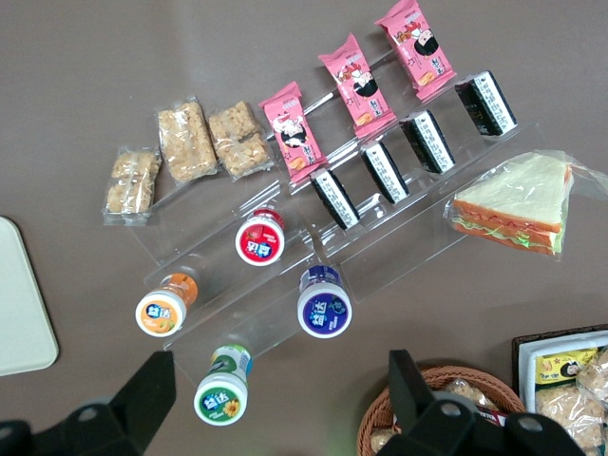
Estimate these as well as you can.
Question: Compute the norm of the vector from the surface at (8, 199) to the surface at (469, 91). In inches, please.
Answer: 26.8

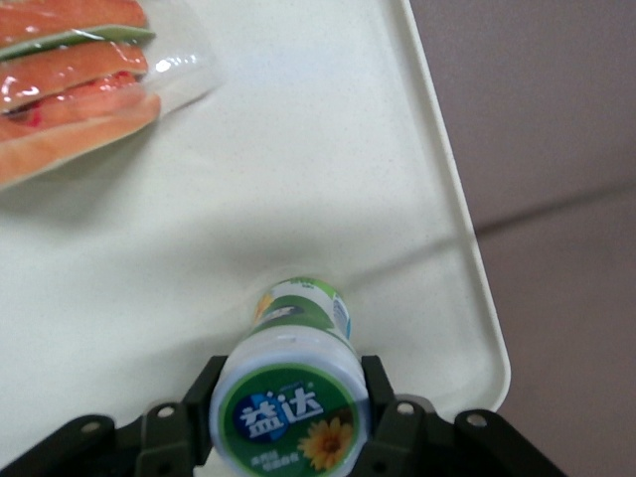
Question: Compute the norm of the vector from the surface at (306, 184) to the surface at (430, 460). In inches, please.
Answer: 5.2

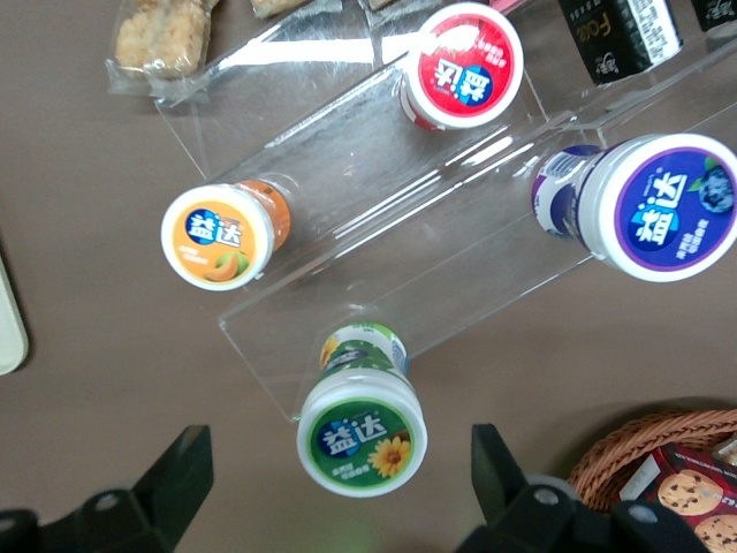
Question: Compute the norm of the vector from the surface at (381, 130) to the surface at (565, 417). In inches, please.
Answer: 13.0

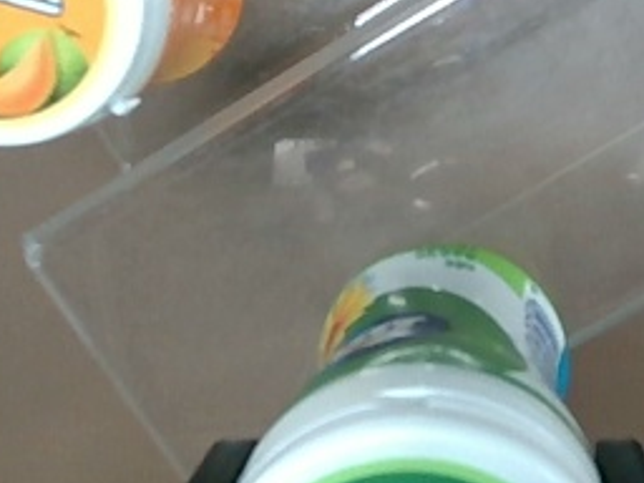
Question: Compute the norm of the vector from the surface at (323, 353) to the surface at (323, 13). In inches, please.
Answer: 7.1

